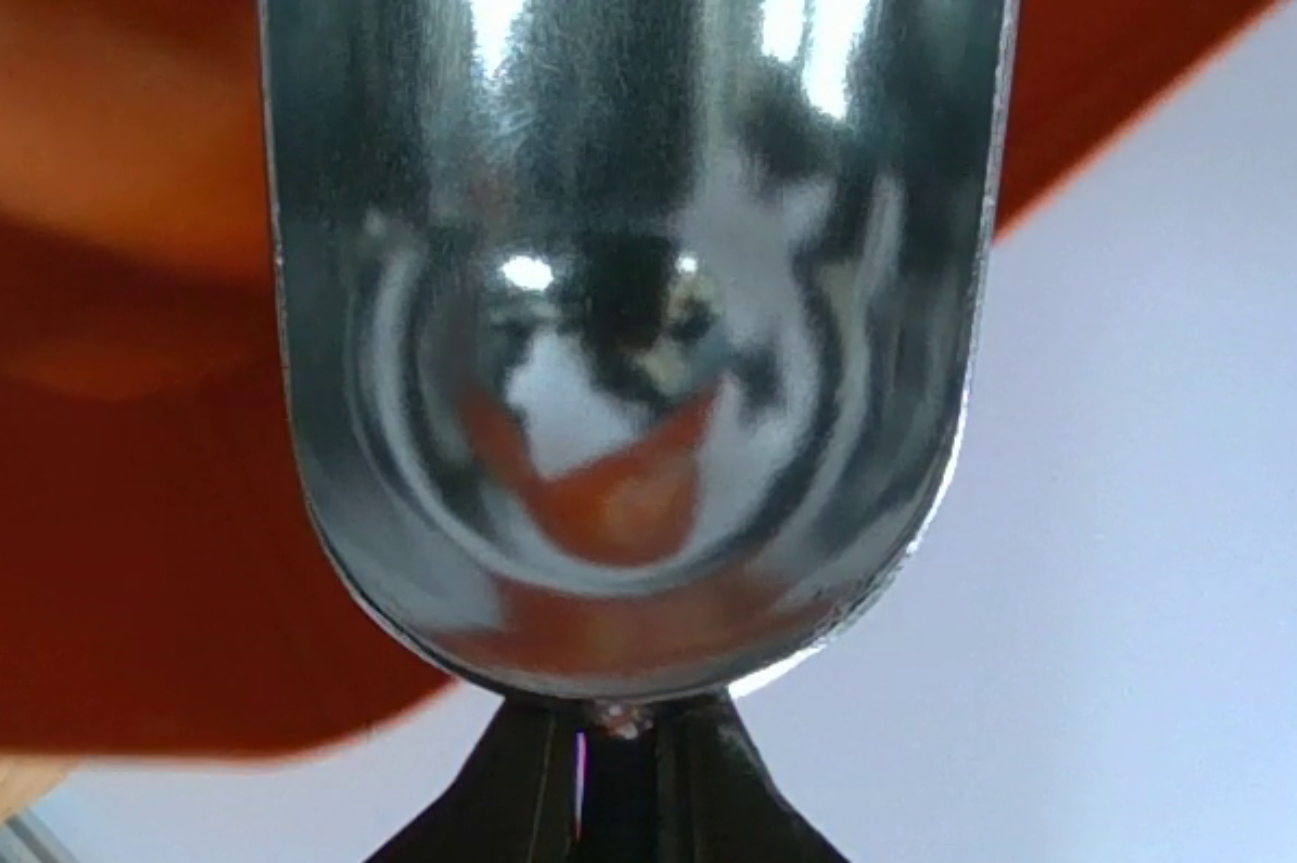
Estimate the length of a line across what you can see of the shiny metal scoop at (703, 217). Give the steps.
Actual size ≈ 5.5 cm
Edges: (276, 217), (990, 217)
Size in pixels = 990 - 276 = 714 px
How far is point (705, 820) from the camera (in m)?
0.093
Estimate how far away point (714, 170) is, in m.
0.103
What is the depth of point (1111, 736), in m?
0.607
